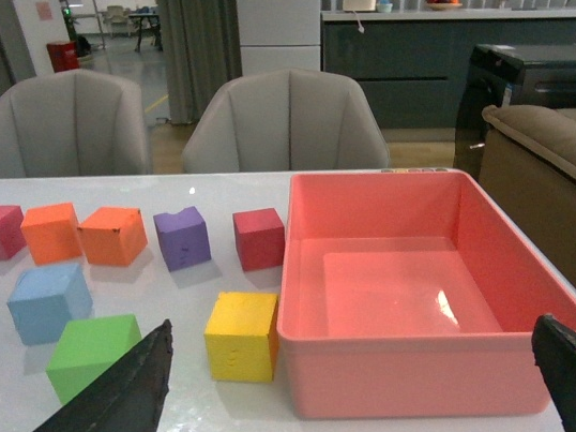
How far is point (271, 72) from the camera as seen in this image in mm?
1089

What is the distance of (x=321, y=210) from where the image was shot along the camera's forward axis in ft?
2.026

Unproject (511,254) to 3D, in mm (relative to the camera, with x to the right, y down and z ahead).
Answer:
(235, 41, 439)

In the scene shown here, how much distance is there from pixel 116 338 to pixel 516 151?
1484mm

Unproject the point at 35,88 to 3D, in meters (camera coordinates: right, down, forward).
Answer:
(-0.637, -0.321, 1.102)

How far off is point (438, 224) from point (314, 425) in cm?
36.2

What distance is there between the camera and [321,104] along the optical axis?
1043 mm

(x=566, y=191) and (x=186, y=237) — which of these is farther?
(x=566, y=191)

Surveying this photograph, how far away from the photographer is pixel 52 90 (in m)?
1.103

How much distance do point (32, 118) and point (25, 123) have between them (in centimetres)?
2.3

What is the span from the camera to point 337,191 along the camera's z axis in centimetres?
60.4

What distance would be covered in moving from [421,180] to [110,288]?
44.0 centimetres

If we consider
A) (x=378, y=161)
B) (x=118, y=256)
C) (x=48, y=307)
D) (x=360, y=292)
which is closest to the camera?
(x=48, y=307)

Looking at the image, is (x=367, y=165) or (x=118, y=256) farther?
(x=367, y=165)

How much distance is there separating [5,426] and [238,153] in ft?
2.595

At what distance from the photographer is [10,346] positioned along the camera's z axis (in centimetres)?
46.4

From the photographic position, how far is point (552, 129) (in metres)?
1.309

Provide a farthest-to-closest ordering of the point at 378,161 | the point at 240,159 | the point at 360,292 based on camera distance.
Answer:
the point at 240,159
the point at 378,161
the point at 360,292

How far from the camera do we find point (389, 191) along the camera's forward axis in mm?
601

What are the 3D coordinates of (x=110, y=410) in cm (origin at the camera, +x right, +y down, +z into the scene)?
(-3.0, 3.3, 7.2)

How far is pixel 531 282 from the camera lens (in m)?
0.395

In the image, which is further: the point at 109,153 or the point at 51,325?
the point at 109,153

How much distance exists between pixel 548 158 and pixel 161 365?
1.444 m
